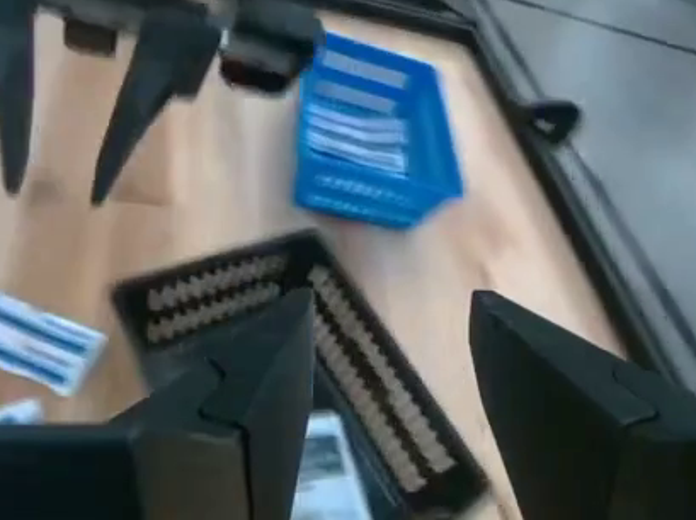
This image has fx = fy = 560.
- Which direction in the image should the black basket at (421,474) move to be in line with the gripper? Say right or left.
- Left
- In this gripper-camera shot, is the blue basket at (346,189) positioned within 510 millimeters of the fingertips, measured point to point? Answer yes or no.
- Yes
- From the black basket at (421,474), which vertical direction in the image leads to the blue basket at (346,189)? Say up or down.
- Up
